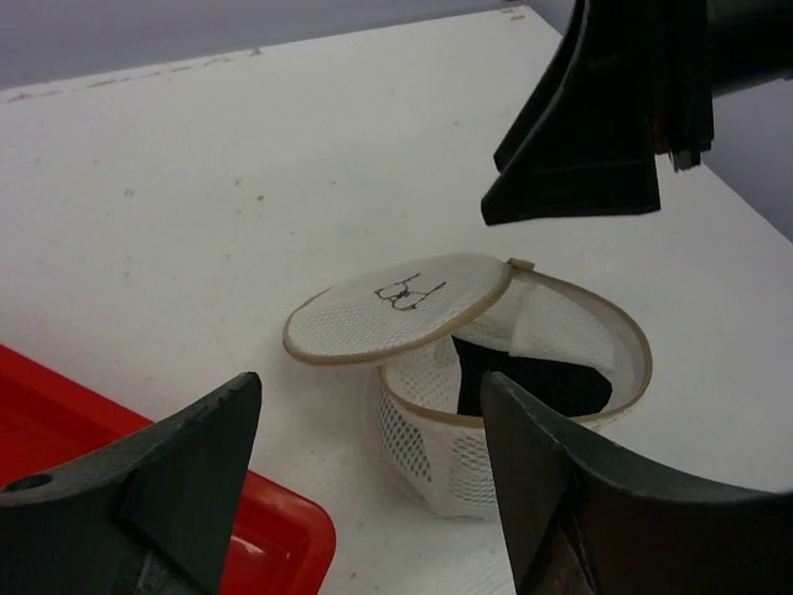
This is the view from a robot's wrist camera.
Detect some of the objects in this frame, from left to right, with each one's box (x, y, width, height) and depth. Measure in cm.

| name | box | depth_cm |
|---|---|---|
| red plastic tray | [0, 346, 336, 249] | 28.3 |
| white mesh basket | [366, 269, 286, 249] | 24.9 |
| black cloth | [452, 337, 160, 79] | 30.7 |

